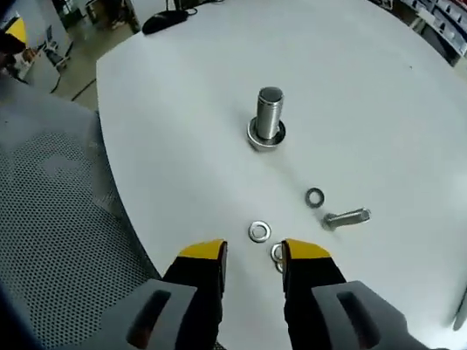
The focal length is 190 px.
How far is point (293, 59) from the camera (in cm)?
24.4
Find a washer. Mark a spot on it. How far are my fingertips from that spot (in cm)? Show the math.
Where the fingertips would meet: pixel (261, 236), depth ≈ 12.8 cm
Washer: pixel (258, 223), depth ≈ 15.6 cm
Ahead = object depth − fingertip depth = 15.6 − 12.8 = 2.8 cm
Right of the fingertips ≈ 0.0 cm
Down from the fingertips ≈ 0.0 cm
Total distance = √(ahead² + right² + down²) = √(2.8² + 0.0² + 0.0²) = 2.8 cm
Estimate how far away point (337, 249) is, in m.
0.14
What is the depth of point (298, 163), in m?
0.18
